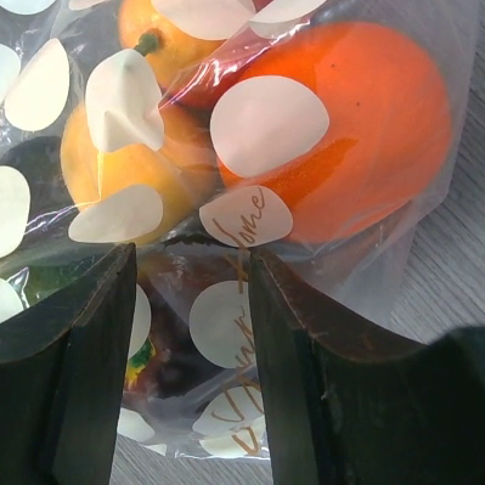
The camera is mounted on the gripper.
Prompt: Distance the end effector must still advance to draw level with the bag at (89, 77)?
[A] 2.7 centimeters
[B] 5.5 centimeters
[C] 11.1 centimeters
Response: A

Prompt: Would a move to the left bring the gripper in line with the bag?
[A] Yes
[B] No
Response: A

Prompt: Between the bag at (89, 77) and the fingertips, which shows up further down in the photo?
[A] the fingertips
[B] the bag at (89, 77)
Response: A

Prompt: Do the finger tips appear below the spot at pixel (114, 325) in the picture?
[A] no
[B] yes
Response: A

